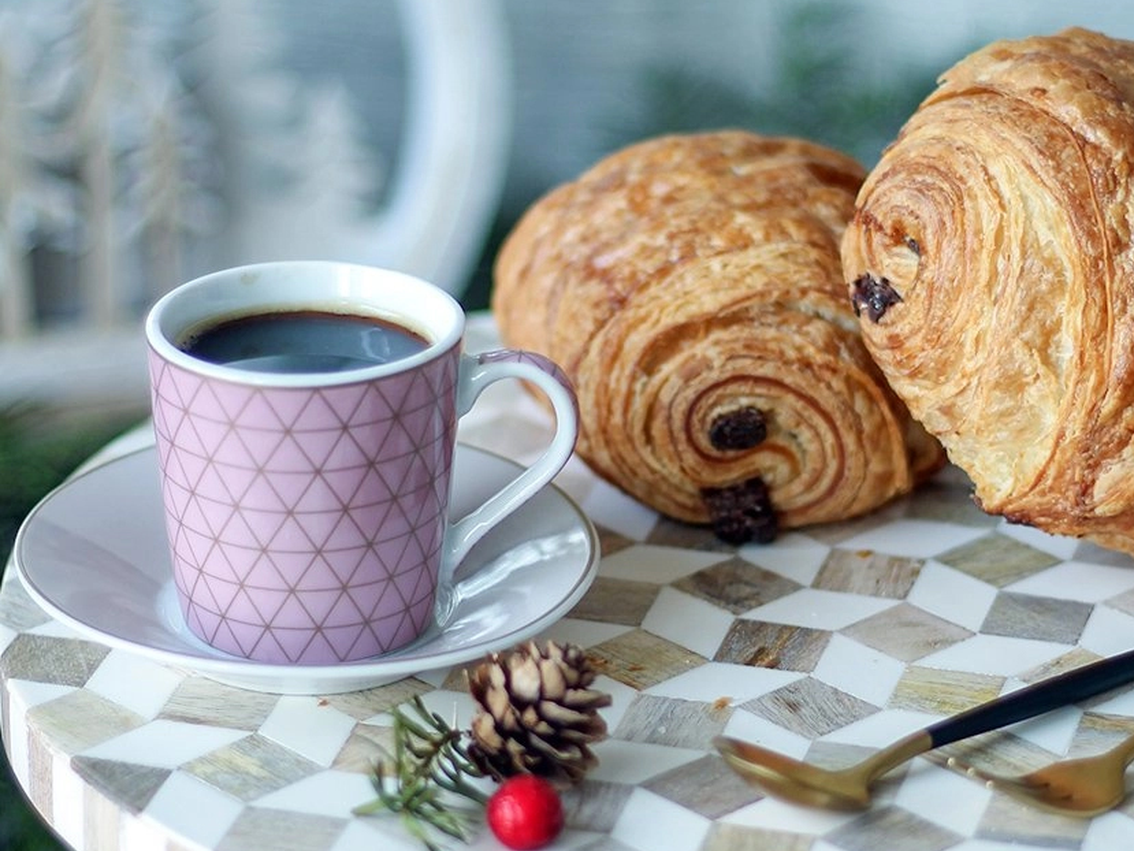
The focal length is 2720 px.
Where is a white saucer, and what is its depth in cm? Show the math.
Position in the image: (144, 614)
Edges: (19, 569), (587, 583)
Span in the image = sqrt((587 - 19)^2 + (583 - 569)^2) = 568 px
Actual span: about 11.7 cm
Depth = focal length * actual span / span in the image = 2720 * 11.7 / 568 = 56.0 cm
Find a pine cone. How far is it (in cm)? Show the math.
Position in the image: (535, 712)
Edges: (528, 640), (543, 777)
Span in the image = sqrt((543 - 528)^2 + (777 - 640)^2) = 138 px
Actual span: about 2.6 cm
Depth = focal length * actual span / span in the image = 2720 * 2.6 / 138 = 51.2 cm
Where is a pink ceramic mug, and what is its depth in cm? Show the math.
Position in the image: (322, 453)
Edges: (305, 664), (337, 262)
Span in the image = sqrt((337 - 305)^2 + (664 - 262)^2) = 403 px
Actual span: about 8.0 cm
Depth = focal length * actual span / span in the image = 2720 * 8.0 / 403 = 54.0 cm
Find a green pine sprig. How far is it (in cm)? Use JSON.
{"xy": [426, 779], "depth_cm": 50.8}
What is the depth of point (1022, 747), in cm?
52.9
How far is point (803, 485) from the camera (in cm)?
61.4
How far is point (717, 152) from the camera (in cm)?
64.2
